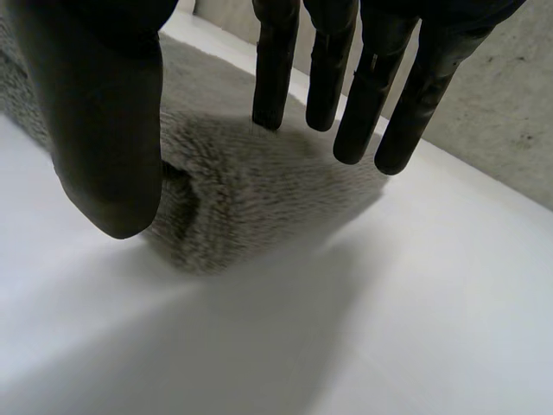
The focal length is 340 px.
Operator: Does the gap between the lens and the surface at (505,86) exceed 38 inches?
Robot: No
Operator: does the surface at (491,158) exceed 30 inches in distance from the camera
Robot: No
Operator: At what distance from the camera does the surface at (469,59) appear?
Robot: 21.0 inches
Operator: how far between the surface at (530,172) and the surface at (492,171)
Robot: 2.0 inches
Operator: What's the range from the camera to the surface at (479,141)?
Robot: 21.8 inches
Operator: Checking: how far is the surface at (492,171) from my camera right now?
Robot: 21.8 inches
